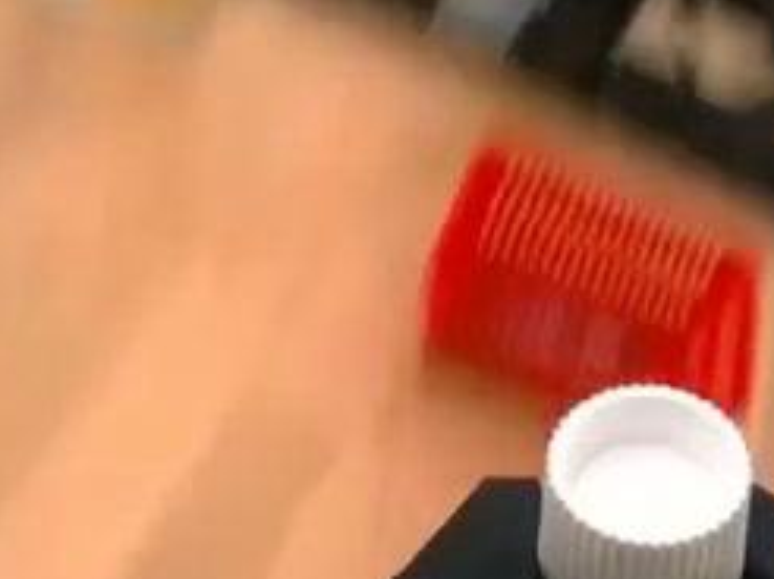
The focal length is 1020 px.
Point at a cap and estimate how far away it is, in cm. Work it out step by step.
Location: (649, 454)
Endpoints: (542, 523), (743, 542)
Span in pixels = √((743 − 542)² + (542 − 523)²) = 202 px
Real span ≈ 1.6 cm
Distance from the camera = focal length × real span / span in pixels = 1020 × 1.6 / 202 = 8.1 cm
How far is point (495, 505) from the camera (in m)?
0.09
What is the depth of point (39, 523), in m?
0.36
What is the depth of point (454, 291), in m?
0.47
